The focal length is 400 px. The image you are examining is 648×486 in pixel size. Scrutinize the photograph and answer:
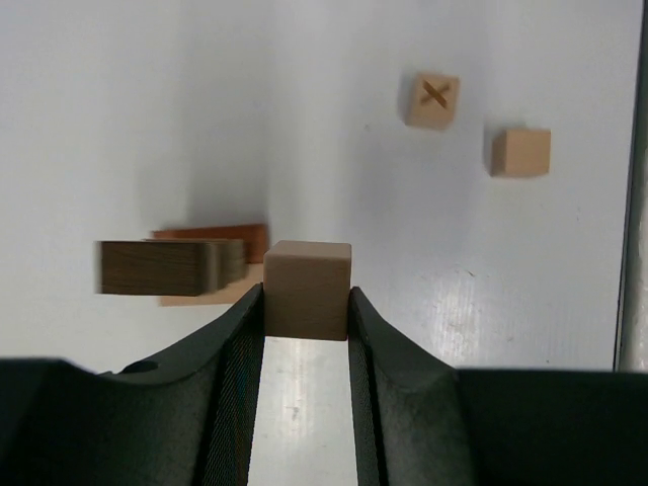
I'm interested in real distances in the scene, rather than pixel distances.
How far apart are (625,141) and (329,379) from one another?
0.29m

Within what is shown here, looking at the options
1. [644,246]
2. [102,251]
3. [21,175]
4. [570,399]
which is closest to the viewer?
[570,399]

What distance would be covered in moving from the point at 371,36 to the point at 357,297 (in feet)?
0.82

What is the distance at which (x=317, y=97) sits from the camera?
30.9 centimetres

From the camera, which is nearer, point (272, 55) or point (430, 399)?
point (430, 399)

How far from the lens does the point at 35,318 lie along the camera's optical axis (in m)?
0.34

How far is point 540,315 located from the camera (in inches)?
11.82

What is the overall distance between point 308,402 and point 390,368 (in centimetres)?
26.5

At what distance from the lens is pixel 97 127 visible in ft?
1.07

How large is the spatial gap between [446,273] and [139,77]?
29.3 cm

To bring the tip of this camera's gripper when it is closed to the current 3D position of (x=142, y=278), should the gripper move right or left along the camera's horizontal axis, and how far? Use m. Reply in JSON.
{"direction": "left", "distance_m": 0.094}

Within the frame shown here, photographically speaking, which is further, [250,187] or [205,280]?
[250,187]

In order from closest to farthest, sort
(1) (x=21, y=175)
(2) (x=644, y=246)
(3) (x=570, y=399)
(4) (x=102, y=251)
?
1. (3) (x=570, y=399)
2. (4) (x=102, y=251)
3. (2) (x=644, y=246)
4. (1) (x=21, y=175)

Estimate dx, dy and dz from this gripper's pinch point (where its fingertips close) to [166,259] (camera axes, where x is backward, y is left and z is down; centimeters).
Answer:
(-6.7, 8.0, -1.0)

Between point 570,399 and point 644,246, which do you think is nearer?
point 570,399

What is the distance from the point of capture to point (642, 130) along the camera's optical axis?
0.29 metres

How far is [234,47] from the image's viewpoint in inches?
12.34

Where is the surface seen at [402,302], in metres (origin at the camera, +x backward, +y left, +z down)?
(-0.309, -0.062, 0.044)

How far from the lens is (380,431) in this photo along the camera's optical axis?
6.4cm

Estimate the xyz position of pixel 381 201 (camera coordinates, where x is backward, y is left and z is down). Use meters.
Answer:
(-0.308, -0.045, -0.034)

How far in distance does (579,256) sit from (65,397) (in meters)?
0.34

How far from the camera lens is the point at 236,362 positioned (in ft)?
0.31

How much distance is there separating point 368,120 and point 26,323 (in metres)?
0.34

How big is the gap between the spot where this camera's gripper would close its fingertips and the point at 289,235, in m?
0.17

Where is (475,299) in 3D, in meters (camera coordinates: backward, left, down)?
(-0.304, -0.118, 0.041)

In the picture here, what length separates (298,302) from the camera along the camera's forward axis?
0.14m

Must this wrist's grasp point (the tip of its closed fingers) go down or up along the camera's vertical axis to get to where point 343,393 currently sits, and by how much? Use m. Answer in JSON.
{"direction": "down", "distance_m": 0.100}
